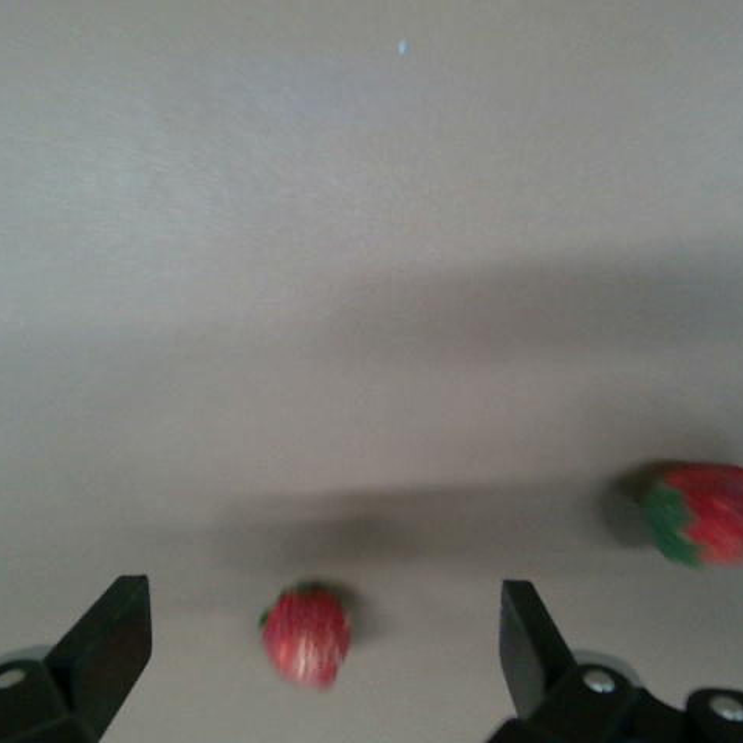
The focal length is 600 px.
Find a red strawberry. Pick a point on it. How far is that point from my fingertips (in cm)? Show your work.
Where the fingertips would meet: pixel (331, 592), depth ≈ 16.4 cm
Red strawberry: pixel (307, 626), depth ≈ 21.1 cm
Forward = object depth - fingertip depth = 21.1 - 16.4 = 4.7 cm
Right of the fingertips ≈ -1.2 cm
Down from the fingertips ≈ 2.9 cm
Distance = √(forward² + right² + down²) = √(4.7² + (-1.2)² + 2.9²) = 5.7 cm
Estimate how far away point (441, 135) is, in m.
0.187
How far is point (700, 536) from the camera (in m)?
0.183
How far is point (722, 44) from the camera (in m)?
0.174
